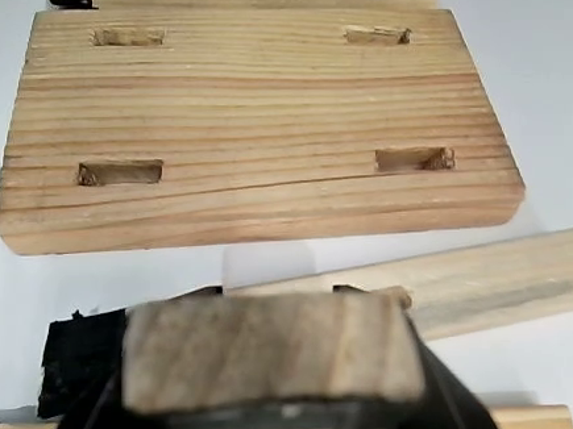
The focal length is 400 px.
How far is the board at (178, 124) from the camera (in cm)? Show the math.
Physical span ~ 22.1 cm
Edge pixels: (8, 135), (489, 105)
Apparent span = sqrt((489 - 8)**2 + (135 - 105)**2) = 482 px
Distance from the camera = focal length * physical span / apparent span = 400 * 22.1 / 482 = 18.3 cm
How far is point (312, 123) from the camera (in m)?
0.186
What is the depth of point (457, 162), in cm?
18.2
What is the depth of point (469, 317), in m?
0.158
